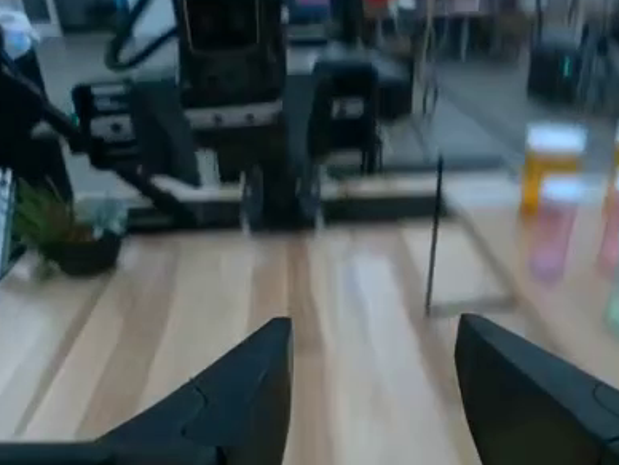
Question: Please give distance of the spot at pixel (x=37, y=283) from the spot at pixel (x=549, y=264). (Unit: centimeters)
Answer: 59 centimeters.

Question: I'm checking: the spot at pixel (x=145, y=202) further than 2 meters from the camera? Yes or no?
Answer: No.

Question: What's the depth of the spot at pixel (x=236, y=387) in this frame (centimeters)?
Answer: 7 centimeters.

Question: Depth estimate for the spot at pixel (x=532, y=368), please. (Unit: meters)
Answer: 0.08 meters.

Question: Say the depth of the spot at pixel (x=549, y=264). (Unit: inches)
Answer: 14 inches.

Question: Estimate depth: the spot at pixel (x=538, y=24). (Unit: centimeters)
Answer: 461 centimeters.

